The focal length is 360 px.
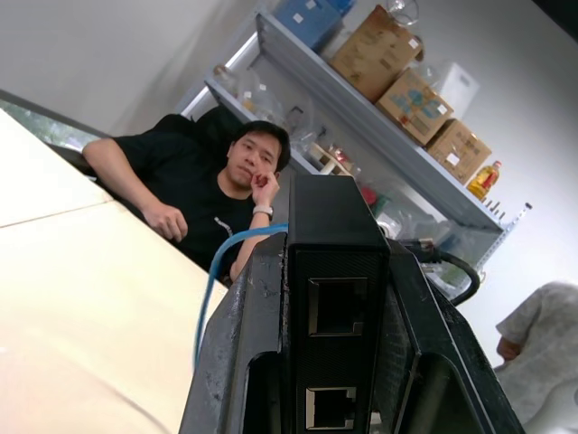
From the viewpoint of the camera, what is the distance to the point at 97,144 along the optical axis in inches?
38.23

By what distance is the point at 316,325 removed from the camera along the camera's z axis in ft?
0.24

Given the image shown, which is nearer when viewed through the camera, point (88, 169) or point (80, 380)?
point (80, 380)

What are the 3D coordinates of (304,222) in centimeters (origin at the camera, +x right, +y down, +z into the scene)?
(0.4, 0.1, 7.9)

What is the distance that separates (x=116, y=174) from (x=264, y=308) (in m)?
0.99

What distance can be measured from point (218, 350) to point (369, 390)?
1.44 inches

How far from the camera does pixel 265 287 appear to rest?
0.227ft

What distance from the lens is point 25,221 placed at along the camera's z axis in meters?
0.41

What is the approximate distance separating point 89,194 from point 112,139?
445 mm

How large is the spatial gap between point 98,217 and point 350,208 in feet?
1.87

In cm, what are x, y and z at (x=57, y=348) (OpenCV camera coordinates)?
(-18.2, 10.2, 28.1)

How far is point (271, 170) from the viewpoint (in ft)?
3.87

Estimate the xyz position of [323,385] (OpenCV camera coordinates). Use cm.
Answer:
(0.8, 3.6, 7.6)

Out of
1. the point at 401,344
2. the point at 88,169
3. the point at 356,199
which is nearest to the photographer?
the point at 401,344

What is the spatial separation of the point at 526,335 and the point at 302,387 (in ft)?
4.40

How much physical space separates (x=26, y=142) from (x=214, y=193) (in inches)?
23.10

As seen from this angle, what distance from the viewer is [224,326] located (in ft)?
0.22

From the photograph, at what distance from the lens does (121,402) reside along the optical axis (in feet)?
0.93

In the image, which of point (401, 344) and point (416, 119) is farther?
point (416, 119)

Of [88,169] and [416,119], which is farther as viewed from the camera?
[416,119]

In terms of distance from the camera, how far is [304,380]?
0.08 m

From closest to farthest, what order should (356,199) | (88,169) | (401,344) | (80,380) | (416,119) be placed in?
(401,344), (356,199), (80,380), (88,169), (416,119)

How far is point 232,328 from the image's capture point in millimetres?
65
